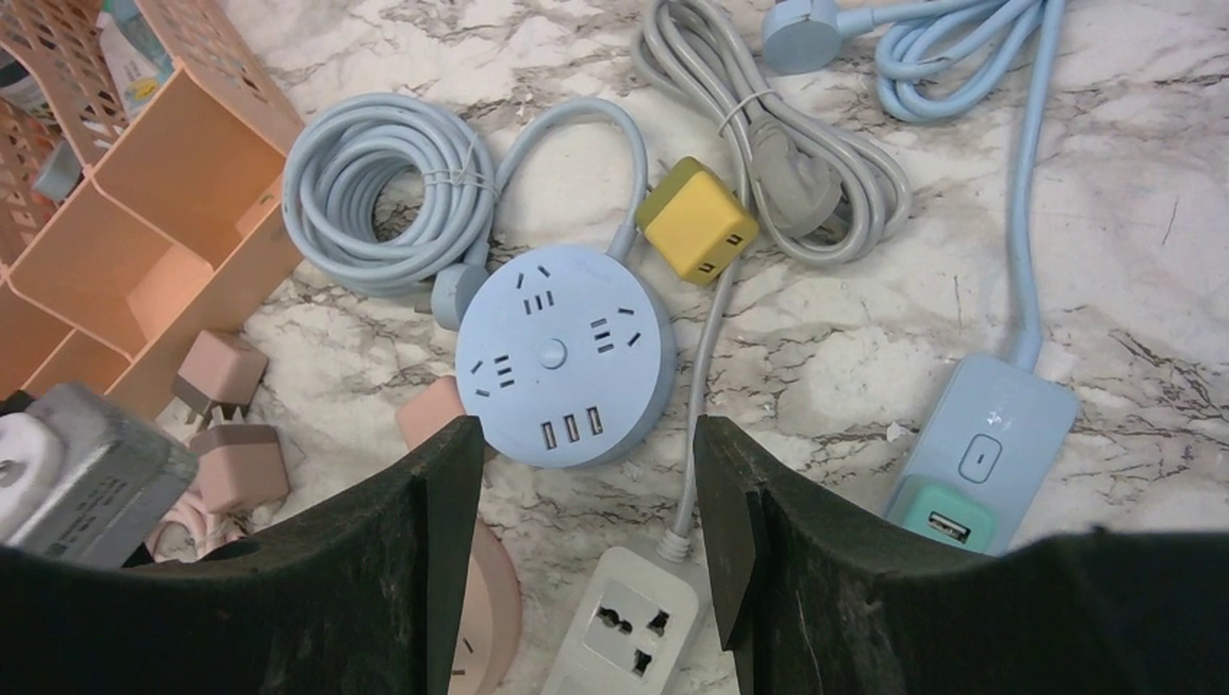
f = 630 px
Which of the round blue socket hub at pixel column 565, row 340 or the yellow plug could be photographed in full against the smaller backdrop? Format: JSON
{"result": "the yellow plug"}
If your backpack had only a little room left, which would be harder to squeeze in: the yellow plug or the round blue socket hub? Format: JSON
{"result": "the round blue socket hub"}
